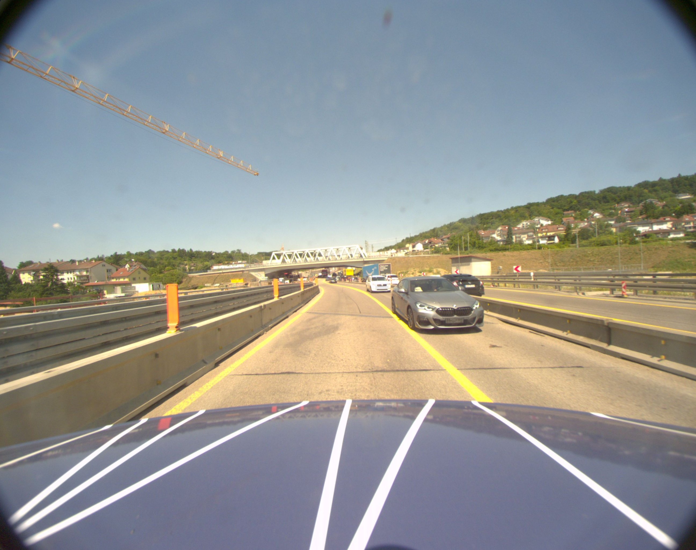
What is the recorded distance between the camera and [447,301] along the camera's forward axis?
23.3ft

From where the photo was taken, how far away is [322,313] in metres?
10.8

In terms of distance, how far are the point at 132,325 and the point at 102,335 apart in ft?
1.62

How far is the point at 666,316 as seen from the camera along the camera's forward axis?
25.9 feet

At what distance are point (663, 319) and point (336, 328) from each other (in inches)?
390

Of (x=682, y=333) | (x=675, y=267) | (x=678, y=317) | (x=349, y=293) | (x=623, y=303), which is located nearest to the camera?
(x=682, y=333)

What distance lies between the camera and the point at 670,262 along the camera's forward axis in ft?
206

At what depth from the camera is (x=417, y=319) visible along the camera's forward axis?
6962 millimetres

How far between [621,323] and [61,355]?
12390 millimetres

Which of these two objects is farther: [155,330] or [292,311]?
[292,311]

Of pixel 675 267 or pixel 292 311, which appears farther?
pixel 675 267

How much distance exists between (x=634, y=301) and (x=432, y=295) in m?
10.3

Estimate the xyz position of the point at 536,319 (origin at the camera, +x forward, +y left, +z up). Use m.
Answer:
(5.86, -4.49, -1.01)

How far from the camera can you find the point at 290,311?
10249mm

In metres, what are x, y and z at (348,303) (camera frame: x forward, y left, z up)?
(14.09, 0.05, -1.50)

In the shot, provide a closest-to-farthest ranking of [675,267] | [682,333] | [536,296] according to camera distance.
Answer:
[682,333] → [536,296] → [675,267]

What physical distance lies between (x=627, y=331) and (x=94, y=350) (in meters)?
11.3

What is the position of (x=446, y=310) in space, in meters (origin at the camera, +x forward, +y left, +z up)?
(6.88, -2.73, -0.93)

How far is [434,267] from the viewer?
7317cm

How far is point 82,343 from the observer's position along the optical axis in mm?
3412

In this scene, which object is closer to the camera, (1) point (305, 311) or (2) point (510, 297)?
(1) point (305, 311)

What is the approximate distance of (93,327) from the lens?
141 inches

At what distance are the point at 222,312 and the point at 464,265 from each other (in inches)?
1971
